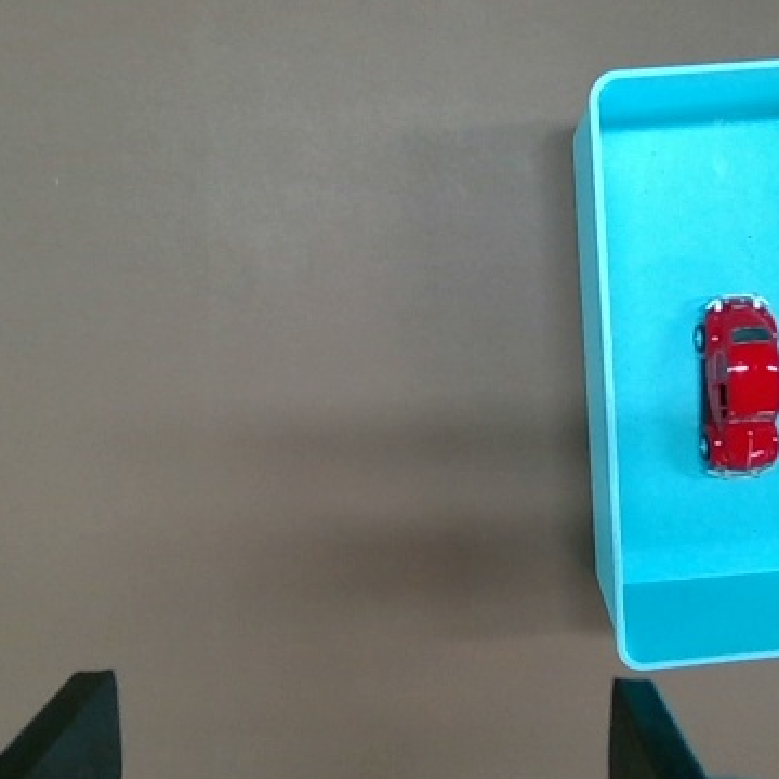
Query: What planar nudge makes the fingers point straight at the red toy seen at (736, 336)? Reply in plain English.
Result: Go 198 mm right and 55 mm up.
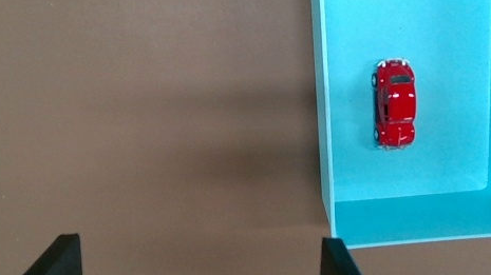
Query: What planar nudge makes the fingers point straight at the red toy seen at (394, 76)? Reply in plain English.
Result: Go 207 mm right and 50 mm up.
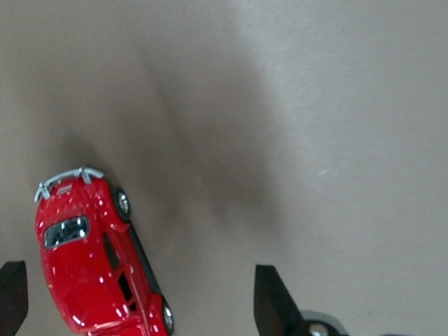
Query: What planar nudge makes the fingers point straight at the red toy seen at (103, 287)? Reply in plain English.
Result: Go 20 mm left and 15 mm down.
